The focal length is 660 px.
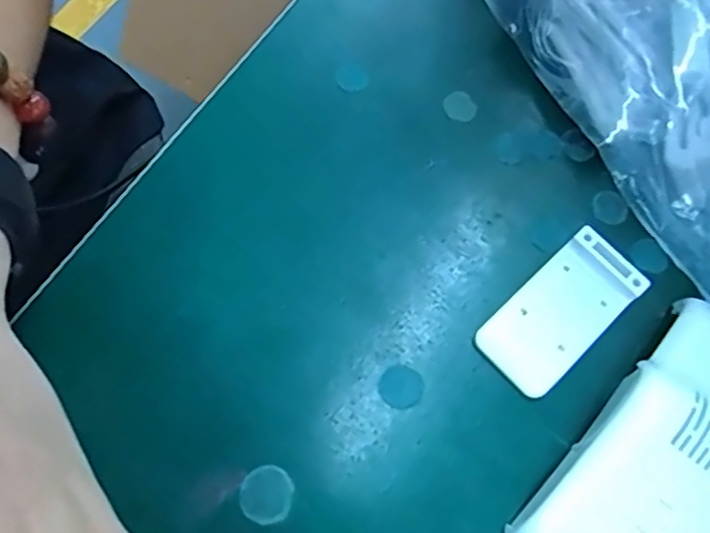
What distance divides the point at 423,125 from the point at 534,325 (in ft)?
0.270

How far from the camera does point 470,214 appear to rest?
0.229 meters

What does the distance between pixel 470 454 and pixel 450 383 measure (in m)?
0.022

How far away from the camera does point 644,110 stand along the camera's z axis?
224mm

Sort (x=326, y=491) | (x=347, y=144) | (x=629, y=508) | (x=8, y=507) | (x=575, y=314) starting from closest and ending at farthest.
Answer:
(x=8, y=507)
(x=629, y=508)
(x=326, y=491)
(x=575, y=314)
(x=347, y=144)

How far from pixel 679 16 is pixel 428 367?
0.132 meters

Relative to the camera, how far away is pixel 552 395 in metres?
0.208

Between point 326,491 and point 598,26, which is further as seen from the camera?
point 598,26

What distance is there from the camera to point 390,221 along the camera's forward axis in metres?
0.226

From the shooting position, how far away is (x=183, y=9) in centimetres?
77.9

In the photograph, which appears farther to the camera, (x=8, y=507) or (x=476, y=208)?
(x=476, y=208)

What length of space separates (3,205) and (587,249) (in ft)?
0.570

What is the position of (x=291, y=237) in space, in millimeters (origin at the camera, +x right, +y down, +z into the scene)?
(-21, -10, 222)

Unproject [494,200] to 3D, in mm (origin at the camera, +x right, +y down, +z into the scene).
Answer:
(49, -23, 232)

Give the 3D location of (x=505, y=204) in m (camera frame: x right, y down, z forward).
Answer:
(0.053, -0.022, 0.231)

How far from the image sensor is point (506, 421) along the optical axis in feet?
0.673

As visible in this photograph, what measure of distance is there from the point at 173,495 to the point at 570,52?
200mm

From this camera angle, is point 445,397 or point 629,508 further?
point 445,397

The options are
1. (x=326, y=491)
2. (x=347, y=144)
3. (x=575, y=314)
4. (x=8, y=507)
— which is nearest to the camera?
(x=8, y=507)

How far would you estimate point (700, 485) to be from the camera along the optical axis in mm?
169

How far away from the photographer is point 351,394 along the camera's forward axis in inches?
8.05

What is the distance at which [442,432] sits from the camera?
0.666 feet
